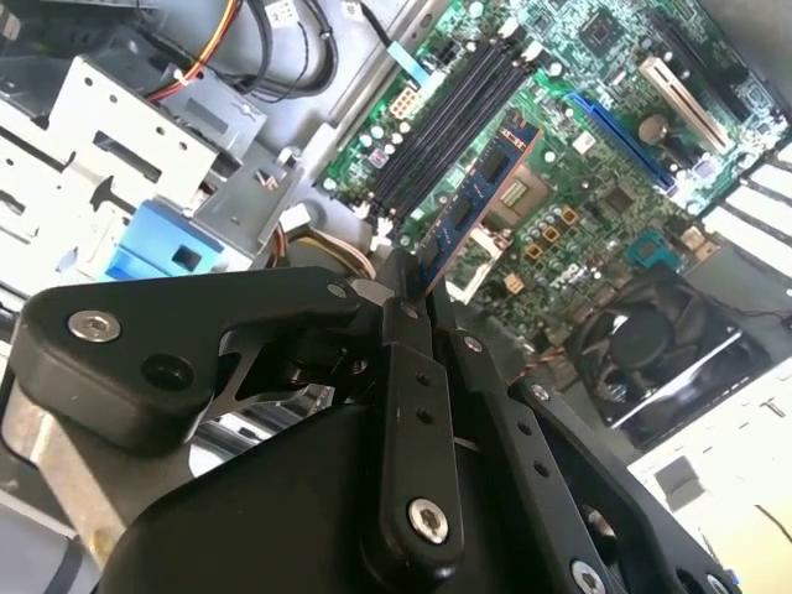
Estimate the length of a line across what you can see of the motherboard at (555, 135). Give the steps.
Real size ≈ 25.2 cm
Endpoints: (427, 38), (710, 253)
Size in the image = √((710 − 427)² + (253 − 38)²) = 355 px
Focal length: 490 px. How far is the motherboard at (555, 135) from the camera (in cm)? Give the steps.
Depth = focal length × real size / size in the image = 490 × 25.2 / 355 = 34.8 cm
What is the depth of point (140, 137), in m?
0.203
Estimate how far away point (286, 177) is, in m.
0.329
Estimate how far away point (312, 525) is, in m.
0.063
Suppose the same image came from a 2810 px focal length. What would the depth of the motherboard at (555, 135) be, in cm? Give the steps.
Depth = focal length × real size / size in the image = 2810 × 25.2 / 355 = 199.5 cm
